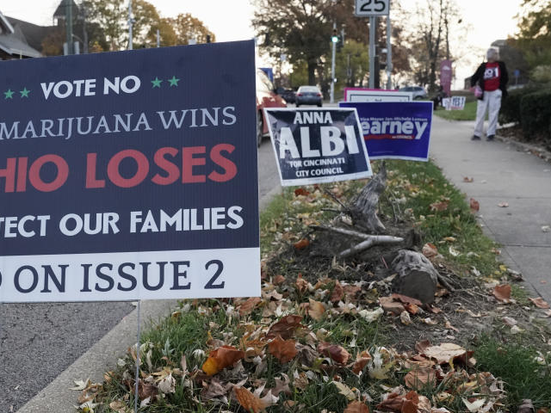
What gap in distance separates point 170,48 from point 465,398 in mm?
1886

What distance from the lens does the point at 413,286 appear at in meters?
3.80

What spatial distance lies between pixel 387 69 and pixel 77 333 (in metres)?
24.1

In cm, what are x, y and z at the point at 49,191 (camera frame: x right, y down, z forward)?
(-87, -6, 242)

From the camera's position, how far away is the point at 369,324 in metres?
3.50

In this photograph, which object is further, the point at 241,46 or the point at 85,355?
the point at 85,355

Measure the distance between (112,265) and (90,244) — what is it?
12cm

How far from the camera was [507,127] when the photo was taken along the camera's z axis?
52.6 ft

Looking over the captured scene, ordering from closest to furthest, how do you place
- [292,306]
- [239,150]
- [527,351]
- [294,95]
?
[239,150] → [527,351] → [292,306] → [294,95]

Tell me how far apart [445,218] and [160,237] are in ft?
13.5

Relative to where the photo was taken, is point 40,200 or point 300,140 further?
point 300,140

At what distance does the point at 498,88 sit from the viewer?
45.1 feet

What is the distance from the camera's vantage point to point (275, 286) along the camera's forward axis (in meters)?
4.12

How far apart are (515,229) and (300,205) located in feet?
6.85

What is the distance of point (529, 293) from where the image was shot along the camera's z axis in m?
4.24

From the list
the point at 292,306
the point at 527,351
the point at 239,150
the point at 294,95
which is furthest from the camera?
the point at 294,95

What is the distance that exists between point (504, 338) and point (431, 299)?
1.67 feet

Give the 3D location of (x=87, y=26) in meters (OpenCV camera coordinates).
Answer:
(-23.23, -22.27, 78.10)

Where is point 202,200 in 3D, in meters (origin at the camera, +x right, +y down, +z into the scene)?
(-0.27, -0.02, 2.34)

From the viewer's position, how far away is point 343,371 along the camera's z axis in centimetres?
296

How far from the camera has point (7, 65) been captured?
258 centimetres

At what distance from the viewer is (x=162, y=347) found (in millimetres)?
3212

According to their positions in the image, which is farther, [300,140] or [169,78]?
[300,140]
